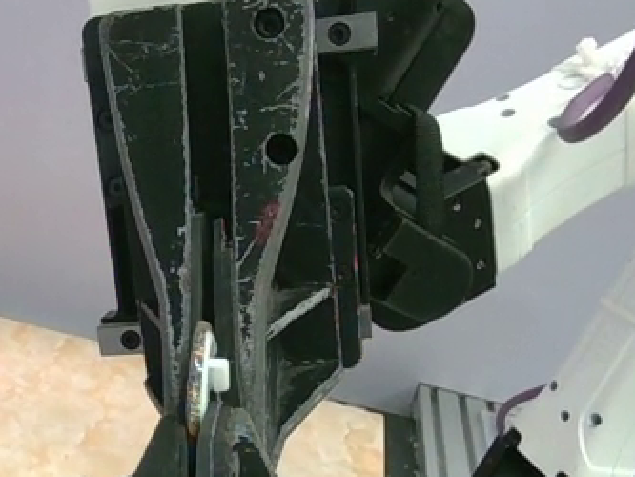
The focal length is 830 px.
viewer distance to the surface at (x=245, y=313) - 18cm
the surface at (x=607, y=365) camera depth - 51cm
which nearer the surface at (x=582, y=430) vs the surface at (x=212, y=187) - the surface at (x=212, y=187)
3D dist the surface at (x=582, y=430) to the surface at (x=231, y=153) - 38cm
